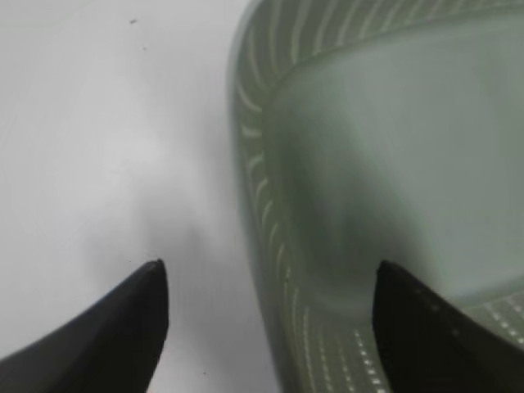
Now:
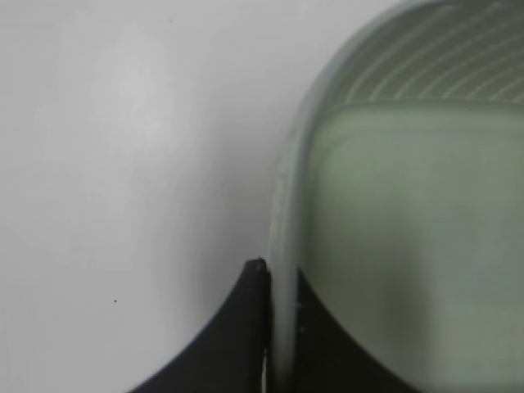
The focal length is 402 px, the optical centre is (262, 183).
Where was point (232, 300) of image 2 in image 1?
on the gripper
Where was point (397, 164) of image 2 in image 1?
out of view
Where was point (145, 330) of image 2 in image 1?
out of view
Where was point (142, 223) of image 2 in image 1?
out of view
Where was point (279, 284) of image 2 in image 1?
on the gripper
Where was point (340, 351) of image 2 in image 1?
on the gripper
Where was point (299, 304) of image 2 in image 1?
on the gripper
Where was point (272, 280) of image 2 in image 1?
on the gripper
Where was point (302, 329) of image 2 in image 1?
on the gripper
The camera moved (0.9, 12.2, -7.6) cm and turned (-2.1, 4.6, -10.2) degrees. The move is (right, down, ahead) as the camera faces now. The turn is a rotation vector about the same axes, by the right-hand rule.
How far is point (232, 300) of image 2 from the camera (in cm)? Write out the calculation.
Match in image 1: it moves with the camera, so can't triangulate
Estimated depth ≈ 9.3 cm
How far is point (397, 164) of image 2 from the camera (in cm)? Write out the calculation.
Match in image 1: out of view, so can't triangulate
Estimated depth ≈ 21.0 cm
